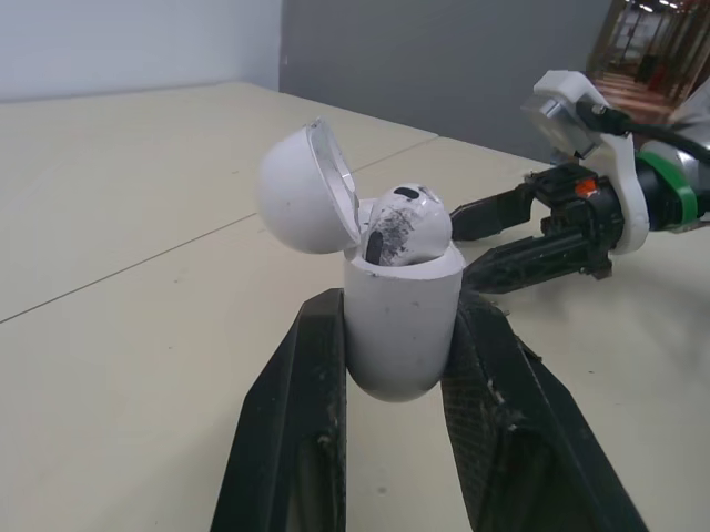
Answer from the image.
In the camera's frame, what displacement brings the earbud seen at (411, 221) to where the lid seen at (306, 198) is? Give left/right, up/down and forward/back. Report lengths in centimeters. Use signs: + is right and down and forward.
[-1.7, -0.4, +0.0]
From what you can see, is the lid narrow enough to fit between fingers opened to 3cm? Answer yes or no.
Yes
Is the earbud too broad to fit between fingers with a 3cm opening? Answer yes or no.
No
